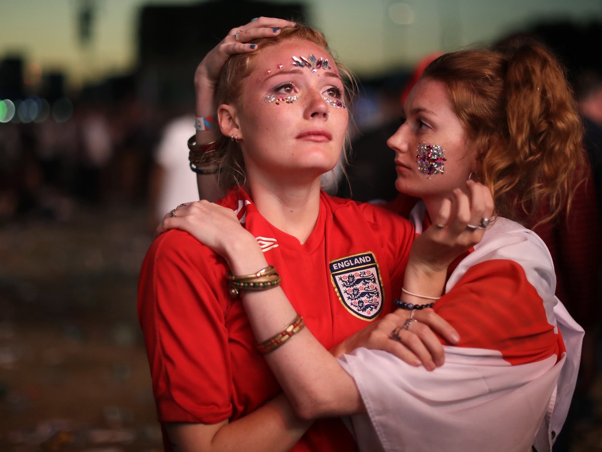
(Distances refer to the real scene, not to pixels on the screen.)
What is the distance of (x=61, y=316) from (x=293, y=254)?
24.2ft

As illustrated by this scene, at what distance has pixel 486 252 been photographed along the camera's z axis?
2.05 m

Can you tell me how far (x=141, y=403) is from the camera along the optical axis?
603cm

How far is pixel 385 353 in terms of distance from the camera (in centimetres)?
186

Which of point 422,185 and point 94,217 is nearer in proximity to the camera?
point 422,185

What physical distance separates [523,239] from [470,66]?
2.02 feet

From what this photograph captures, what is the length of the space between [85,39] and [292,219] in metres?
16.7

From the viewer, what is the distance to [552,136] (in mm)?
2213

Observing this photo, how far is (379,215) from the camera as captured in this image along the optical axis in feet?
7.92

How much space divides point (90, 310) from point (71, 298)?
2.69ft

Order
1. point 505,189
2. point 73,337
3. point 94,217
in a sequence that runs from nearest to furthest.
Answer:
point 505,189 < point 73,337 < point 94,217

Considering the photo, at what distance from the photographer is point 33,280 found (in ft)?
35.1

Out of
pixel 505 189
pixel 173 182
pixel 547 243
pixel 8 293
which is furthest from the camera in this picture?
pixel 8 293

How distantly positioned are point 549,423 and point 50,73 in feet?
138

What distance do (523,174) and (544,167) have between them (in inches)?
2.9

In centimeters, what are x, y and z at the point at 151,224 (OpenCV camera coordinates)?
(-134, -1, 617)

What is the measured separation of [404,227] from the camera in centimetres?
242

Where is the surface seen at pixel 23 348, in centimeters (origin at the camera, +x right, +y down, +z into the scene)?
(-301, 133, 747)

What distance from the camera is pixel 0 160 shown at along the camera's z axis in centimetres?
1793

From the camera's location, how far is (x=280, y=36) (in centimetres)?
224

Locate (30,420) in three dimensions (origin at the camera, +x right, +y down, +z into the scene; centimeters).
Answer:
(-220, 158, 560)

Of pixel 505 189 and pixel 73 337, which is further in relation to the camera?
pixel 73 337

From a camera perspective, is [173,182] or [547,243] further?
[173,182]
